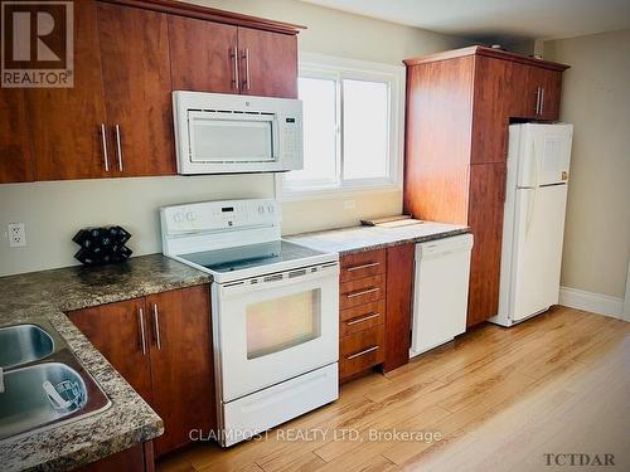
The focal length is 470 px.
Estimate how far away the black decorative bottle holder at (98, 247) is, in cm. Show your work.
Edge pixels: (72, 240), (131, 235)
Real size ~ 29.8 cm
Size in the image = sqrt((131 - 72)**2 + (240 - 235)**2) = 59 px
Depth = focal length * real size / size in the image = 470 * 29.8 / 59 = 237.4 cm
